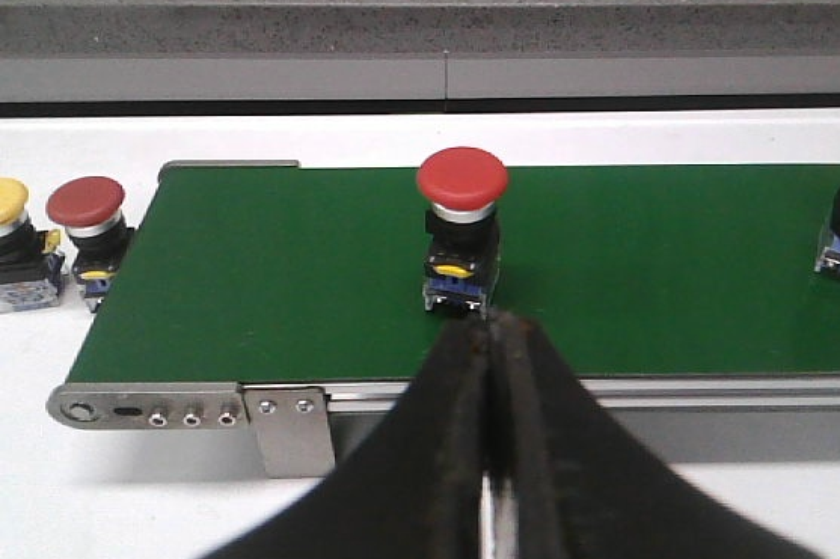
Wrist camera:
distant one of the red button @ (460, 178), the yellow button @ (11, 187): the yellow button
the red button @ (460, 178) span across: 3.9cm
